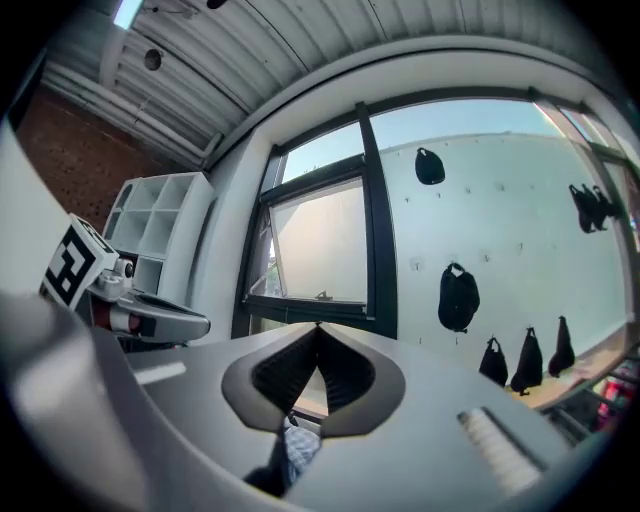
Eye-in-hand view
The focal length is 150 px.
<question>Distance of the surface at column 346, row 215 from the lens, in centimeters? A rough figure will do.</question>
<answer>86</answer>
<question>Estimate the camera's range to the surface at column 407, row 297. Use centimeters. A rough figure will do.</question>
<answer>55</answer>
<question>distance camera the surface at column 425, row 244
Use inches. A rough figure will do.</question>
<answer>22</answer>
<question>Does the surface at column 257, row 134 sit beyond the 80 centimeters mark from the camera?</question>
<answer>Yes</answer>
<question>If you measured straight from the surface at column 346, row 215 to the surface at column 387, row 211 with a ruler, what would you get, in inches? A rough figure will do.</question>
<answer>12</answer>
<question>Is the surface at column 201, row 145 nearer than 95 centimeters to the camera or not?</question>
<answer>No</answer>
